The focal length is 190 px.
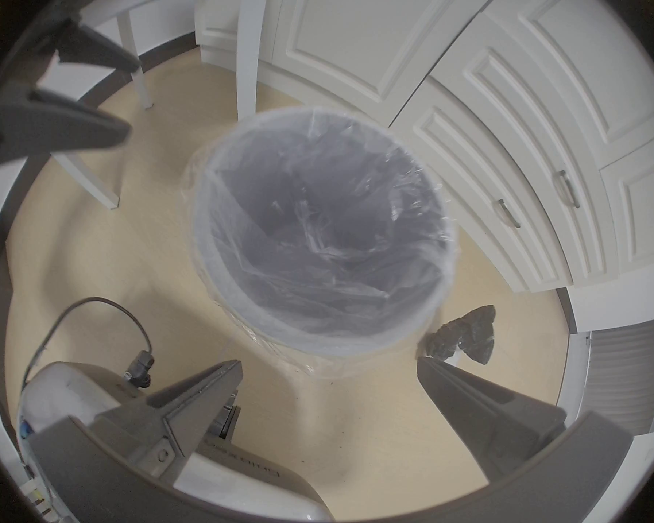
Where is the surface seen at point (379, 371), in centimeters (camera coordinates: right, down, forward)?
(11.3, 23.2, 35.8)

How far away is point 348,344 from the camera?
119 millimetres

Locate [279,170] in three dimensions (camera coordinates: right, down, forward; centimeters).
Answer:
(-5.0, -9.6, 18.7)

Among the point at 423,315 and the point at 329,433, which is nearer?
the point at 423,315

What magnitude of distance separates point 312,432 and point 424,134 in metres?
0.715

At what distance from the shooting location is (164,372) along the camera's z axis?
243 mm

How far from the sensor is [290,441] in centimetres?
27.3

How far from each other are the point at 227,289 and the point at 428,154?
0.550 metres

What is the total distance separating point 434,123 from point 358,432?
2.339 feet

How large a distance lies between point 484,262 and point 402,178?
1.964ft

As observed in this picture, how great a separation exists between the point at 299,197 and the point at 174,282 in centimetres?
27.9

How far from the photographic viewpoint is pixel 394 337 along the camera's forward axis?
0.131m

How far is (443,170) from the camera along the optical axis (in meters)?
0.438

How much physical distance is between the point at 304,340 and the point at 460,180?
0.560 m

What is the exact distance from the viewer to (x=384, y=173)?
0.203 metres

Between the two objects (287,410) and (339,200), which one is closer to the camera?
(339,200)

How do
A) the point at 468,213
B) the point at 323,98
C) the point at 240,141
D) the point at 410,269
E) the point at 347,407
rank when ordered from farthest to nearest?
the point at 468,213 > the point at 323,98 > the point at 347,407 > the point at 410,269 > the point at 240,141

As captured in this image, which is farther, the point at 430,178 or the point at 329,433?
the point at 329,433

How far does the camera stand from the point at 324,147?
0.604 ft

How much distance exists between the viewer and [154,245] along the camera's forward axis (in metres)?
0.290

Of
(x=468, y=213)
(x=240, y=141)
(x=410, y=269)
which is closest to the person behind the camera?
(x=240, y=141)

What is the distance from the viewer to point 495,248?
0.512 metres

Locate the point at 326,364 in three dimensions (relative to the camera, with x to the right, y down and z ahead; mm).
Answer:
(-1, 198, 334)
